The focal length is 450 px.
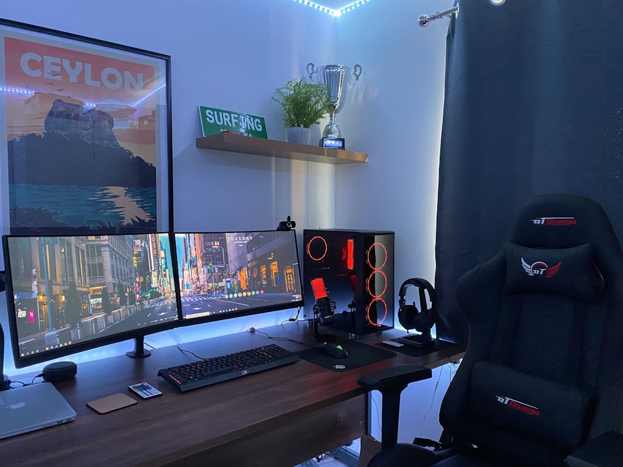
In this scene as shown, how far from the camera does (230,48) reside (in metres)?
2.03

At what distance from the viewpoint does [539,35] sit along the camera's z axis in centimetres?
160

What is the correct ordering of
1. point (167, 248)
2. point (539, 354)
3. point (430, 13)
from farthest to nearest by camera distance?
point (430, 13) → point (167, 248) → point (539, 354)

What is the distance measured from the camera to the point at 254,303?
6.02 ft

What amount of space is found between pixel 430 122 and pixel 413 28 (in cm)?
47

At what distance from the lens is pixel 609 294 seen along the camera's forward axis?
1.17 metres

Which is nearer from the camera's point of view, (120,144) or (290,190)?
(120,144)

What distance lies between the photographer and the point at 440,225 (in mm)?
1902

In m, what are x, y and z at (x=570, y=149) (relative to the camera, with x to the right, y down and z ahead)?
(0.88, -0.29, 1.52)

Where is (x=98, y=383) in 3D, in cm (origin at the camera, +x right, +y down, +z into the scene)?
(-64, 45, 135)

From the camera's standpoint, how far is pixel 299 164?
2.31 metres

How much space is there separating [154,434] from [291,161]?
152cm

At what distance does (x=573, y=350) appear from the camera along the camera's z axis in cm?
125

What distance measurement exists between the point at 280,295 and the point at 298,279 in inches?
4.7

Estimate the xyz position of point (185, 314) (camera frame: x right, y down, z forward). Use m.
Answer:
(-0.46, 0.30, 1.64)

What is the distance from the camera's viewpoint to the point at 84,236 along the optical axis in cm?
138

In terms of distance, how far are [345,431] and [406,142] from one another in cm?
136

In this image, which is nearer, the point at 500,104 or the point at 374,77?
the point at 500,104

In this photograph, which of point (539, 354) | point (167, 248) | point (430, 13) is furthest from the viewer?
point (430, 13)

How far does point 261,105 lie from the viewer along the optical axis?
7.04 feet

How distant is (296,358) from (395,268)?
0.84 metres

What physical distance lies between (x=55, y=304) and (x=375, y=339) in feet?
3.92

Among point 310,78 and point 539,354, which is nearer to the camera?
point 539,354
